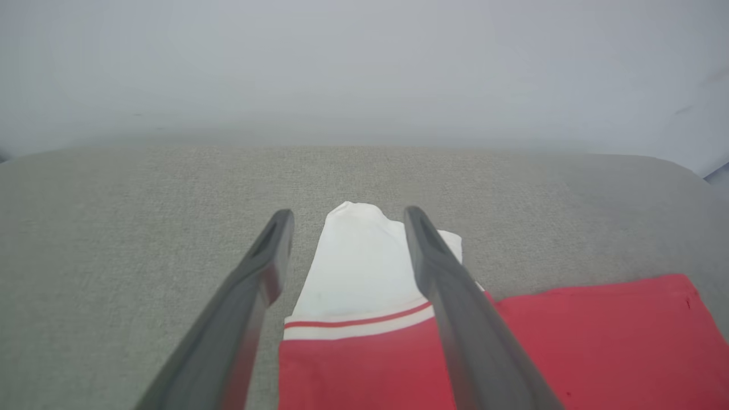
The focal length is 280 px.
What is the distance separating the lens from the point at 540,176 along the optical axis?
38.8cm

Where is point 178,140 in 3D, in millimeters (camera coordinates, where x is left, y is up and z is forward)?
(327, 96, 491)

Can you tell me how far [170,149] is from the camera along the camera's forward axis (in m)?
0.332

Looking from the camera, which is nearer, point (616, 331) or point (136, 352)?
point (136, 352)

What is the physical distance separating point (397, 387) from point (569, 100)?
1.949ft

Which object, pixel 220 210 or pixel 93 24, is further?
pixel 93 24

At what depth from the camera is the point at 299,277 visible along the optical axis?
24.2 cm

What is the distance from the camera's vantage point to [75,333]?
0.192 metres

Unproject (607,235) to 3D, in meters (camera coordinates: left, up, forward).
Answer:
(-0.294, -0.049, 0.328)

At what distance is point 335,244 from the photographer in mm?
262

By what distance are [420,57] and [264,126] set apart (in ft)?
0.924

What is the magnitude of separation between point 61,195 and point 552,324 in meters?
0.485

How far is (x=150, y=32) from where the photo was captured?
1.164ft

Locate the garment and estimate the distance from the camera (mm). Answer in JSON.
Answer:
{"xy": [569, 342], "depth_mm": 238}

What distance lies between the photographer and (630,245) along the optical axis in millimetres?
322

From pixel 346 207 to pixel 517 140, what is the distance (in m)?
0.481

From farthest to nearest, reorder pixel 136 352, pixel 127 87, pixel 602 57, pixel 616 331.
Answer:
pixel 602 57 > pixel 127 87 > pixel 616 331 > pixel 136 352

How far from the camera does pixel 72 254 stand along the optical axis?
23.0 centimetres
